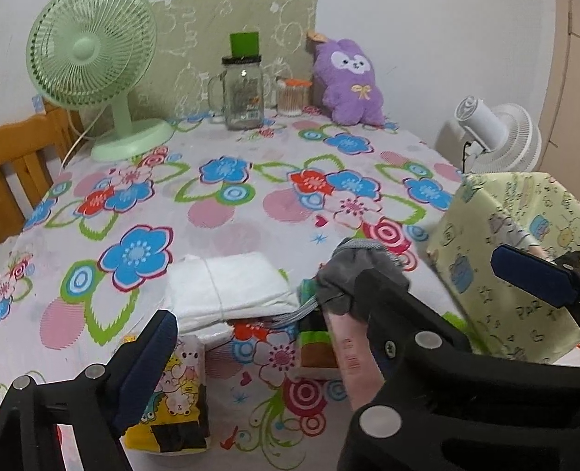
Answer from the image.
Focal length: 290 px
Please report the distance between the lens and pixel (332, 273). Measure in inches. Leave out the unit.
6.9
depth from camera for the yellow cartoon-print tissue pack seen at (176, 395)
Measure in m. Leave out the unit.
0.136
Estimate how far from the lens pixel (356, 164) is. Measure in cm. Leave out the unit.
41.3
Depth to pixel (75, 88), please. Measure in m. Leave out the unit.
0.290
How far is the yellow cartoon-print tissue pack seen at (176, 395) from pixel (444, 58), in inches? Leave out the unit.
37.2
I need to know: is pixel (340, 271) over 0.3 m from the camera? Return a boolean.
false
